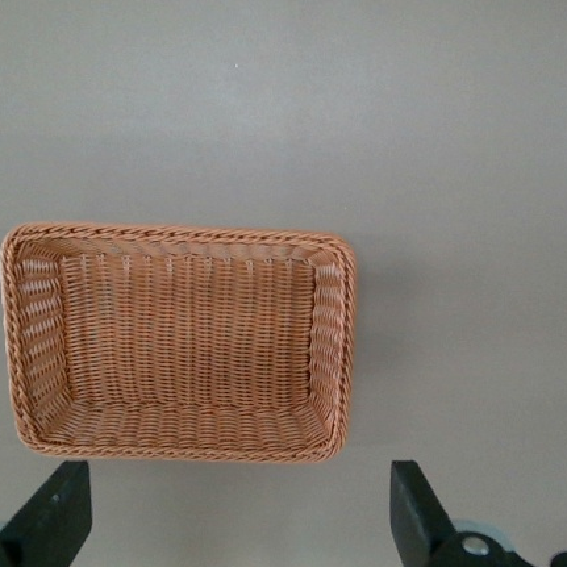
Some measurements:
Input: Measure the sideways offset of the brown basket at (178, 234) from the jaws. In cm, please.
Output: left by 8
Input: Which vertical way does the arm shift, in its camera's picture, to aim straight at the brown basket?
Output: up
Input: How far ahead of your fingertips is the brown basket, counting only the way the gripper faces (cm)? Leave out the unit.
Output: 33
